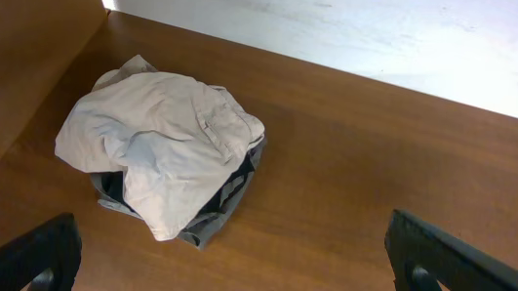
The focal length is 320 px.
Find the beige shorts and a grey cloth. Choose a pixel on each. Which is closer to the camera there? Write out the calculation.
Beige shorts: pixel (162, 139), depth ≈ 44.1 cm
Grey cloth: pixel (204, 227), depth ≈ 52.5 cm
Compare the depths: 44.1 < 52.5
Answer: beige shorts
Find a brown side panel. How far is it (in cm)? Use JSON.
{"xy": [2, 37], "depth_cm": 54.7}
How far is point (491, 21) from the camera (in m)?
0.569
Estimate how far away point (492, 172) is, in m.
0.660
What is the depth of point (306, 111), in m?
0.713
